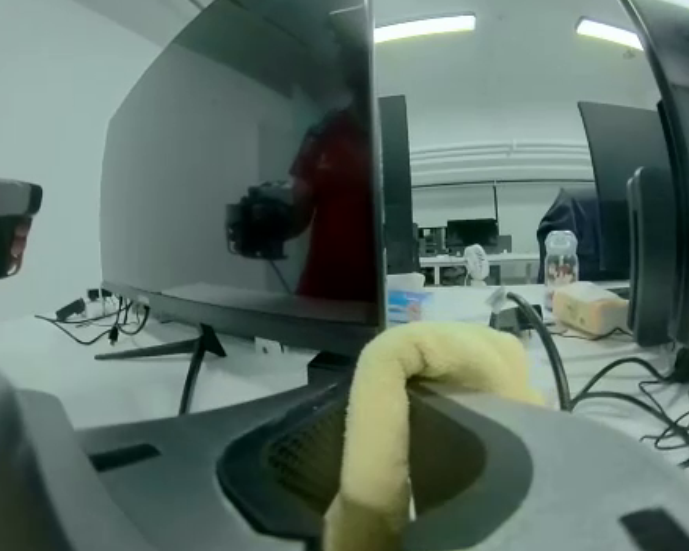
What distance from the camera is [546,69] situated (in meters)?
1.736

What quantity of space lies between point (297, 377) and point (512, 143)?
3.104 metres

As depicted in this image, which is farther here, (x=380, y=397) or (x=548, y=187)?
(x=548, y=187)

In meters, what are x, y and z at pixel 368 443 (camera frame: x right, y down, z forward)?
(0.008, 0.066, 0.082)

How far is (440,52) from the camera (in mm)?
2032

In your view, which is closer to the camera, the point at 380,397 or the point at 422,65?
the point at 380,397

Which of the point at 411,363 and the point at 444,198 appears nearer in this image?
the point at 411,363

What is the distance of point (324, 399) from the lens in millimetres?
86

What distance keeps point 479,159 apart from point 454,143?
1.306 ft

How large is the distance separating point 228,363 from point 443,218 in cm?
342.4

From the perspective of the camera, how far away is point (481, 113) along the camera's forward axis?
239.9 centimetres

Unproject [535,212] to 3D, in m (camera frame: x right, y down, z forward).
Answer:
(2.695, -0.873, 2.639)

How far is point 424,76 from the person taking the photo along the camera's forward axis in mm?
2467

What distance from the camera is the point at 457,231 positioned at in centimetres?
282.5

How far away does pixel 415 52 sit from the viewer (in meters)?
2.117

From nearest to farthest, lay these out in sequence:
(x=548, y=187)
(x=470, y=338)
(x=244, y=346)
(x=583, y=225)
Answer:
1. (x=470, y=338)
2. (x=244, y=346)
3. (x=583, y=225)
4. (x=548, y=187)

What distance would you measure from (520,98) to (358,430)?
3.865 metres

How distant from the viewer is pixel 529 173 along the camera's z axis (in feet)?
8.193

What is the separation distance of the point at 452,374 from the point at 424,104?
145.03 inches

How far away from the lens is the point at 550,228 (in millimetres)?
704

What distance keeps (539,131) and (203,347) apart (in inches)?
147.88

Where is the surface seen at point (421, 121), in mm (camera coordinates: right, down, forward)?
(1011, -2113, 2750)

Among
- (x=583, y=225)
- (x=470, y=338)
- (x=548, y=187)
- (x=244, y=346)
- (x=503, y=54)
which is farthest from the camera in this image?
(x=548, y=187)
